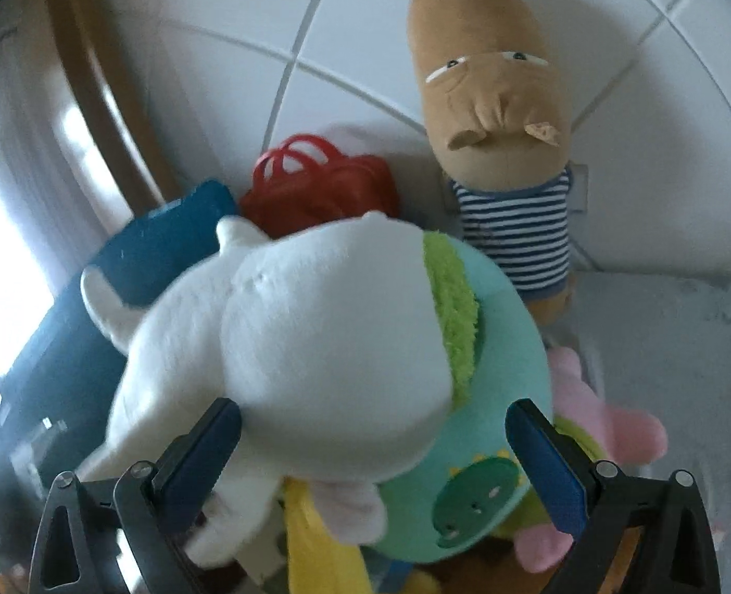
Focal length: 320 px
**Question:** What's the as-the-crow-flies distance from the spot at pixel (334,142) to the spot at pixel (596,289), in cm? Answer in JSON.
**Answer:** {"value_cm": 51.3}

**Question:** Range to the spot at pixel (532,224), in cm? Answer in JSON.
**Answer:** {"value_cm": 32.9}

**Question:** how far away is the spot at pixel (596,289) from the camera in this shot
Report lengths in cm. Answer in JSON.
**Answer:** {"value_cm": 42.4}

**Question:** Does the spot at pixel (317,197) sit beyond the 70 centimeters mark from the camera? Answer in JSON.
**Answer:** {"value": false}

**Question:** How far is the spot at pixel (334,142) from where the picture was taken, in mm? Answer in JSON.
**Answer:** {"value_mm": 521}

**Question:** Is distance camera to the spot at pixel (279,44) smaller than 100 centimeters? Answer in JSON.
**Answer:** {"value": true}

